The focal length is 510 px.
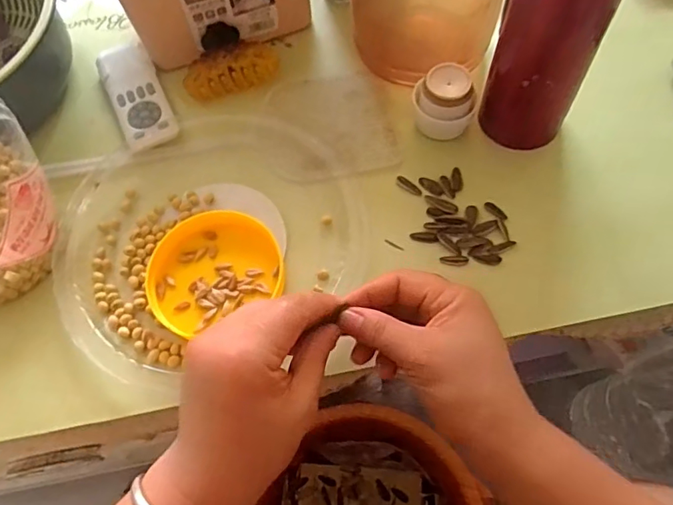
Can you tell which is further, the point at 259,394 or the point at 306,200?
the point at 306,200

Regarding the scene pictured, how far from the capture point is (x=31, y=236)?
0.35m

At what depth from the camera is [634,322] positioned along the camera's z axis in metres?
0.40

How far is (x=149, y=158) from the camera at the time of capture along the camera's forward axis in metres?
0.43

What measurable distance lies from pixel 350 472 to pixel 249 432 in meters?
0.37

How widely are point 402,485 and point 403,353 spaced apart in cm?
36.3

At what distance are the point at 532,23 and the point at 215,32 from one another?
275mm

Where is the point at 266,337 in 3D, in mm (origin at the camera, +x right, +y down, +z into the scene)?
(-35, 42, 252)

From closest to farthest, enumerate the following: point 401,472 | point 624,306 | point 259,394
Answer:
point 259,394 < point 624,306 < point 401,472

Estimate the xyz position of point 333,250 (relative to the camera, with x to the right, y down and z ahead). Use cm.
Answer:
(-0.2, -0.1, 39.2)

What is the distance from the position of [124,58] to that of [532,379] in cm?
67.8

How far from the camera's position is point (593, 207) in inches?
15.98

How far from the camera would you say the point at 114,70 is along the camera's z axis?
476mm

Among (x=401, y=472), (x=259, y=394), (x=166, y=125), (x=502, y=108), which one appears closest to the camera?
(x=259, y=394)

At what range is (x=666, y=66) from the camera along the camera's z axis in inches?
17.59

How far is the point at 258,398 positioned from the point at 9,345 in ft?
0.79

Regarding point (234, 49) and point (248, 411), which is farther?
point (234, 49)

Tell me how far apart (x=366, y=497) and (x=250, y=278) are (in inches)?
13.42

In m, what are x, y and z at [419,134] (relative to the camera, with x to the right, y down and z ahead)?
(0.071, -0.101, 0.440)

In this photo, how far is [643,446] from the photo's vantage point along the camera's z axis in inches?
28.46

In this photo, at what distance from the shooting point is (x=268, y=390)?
252mm

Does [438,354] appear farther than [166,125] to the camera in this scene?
No

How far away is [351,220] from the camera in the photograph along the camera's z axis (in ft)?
1.27
